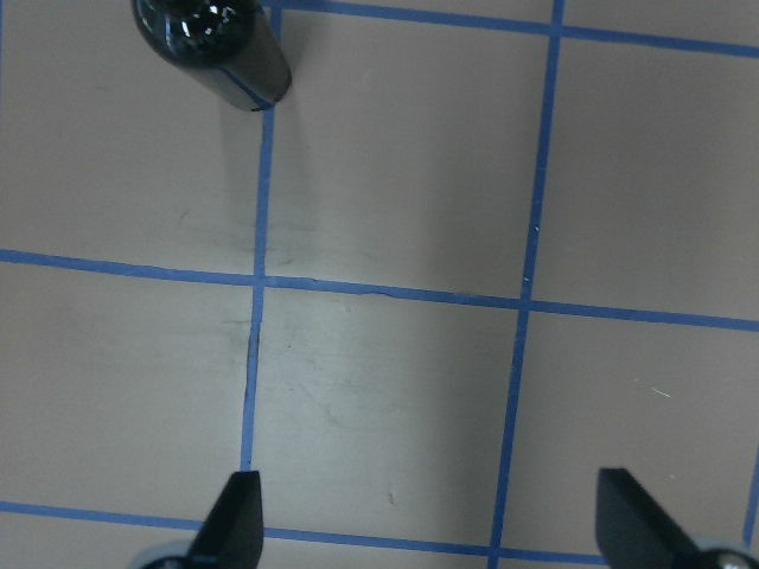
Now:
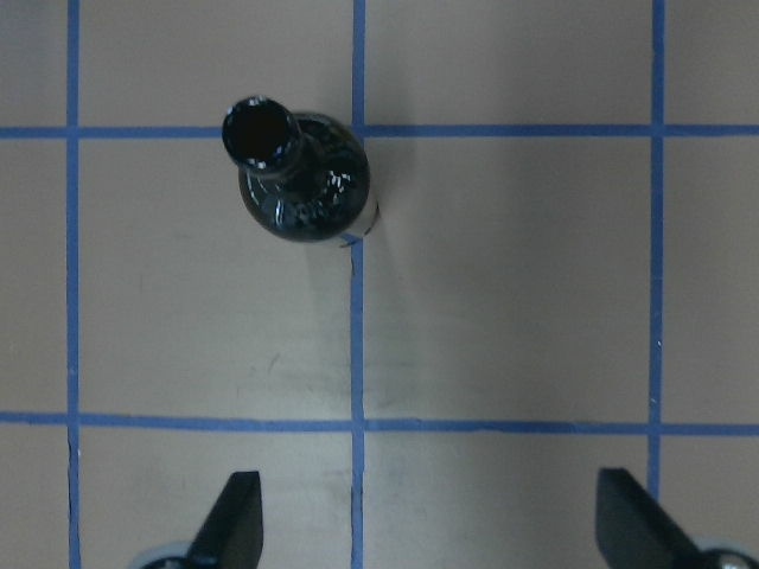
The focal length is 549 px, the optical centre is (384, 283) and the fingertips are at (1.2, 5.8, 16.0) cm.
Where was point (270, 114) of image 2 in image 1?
out of view
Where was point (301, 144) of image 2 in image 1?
out of view
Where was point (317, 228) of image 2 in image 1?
[204, 54]
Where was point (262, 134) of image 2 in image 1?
out of view
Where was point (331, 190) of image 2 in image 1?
[215, 17]
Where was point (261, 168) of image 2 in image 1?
out of view
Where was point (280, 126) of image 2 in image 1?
out of view
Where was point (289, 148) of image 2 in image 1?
out of view
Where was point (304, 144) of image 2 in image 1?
out of view
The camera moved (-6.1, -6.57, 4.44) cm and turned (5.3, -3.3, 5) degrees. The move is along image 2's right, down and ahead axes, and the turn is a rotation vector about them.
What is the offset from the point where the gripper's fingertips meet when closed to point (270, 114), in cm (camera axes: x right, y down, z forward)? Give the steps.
Same point in image 1: out of view, so can't triangulate
Estimated depth ≈ 20.1 cm
Right of the camera = (x - centre x) * depth / focal length = (270 - 384) * 20.1 / 549 = -4.2 cm
Down from the camera = (y - centre y) * depth / focal length = (114 - 283) * 20.1 / 549 = -6.2 cm
From the fingertips = (right, down, depth) - fingertips = (-4.2, -6.2, 20.1) - (1.2, 5.8, 16.0) = (-5.4, -12.0, 4.1) cm
Is that point where the fingertips would close? no
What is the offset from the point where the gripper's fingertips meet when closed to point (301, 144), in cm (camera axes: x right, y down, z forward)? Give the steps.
Same point in image 1: out of view, so can't triangulate
Estimated depth ≈ 21.3 cm
Right of the camera = (x - centre x) * depth / focal length = (301 - 384) * 21.3 / 549 = -3.2 cm
Down from the camera = (y - centre y) * depth / focal length = (144 - 283) * 21.3 / 549 = -5.4 cm
From the fingertips = (right, down, depth) - fingertips = (-3.2, -5.4, 21.3) - (1.2, 5.8, 16.0) = (-4.4, -11.2, 5.3) cm
Is that point where the fingertips would close? no
